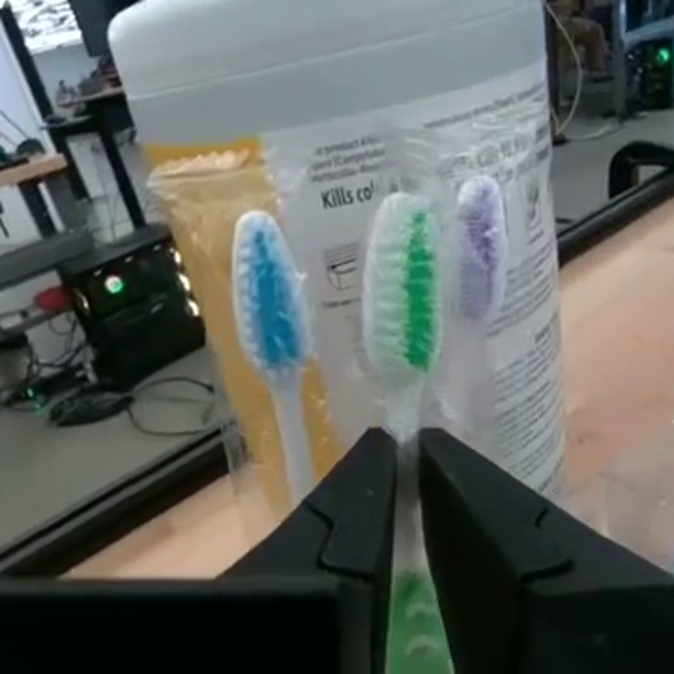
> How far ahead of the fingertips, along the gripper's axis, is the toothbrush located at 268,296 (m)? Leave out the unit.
0.017
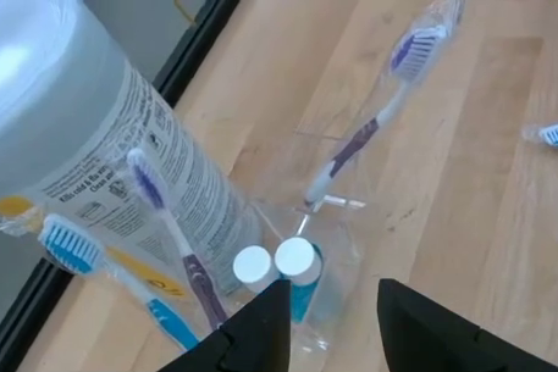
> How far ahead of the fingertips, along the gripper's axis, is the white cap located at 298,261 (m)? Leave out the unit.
0.098
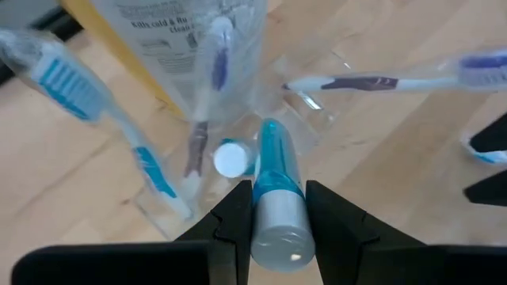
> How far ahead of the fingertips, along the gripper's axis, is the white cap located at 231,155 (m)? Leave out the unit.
0.053
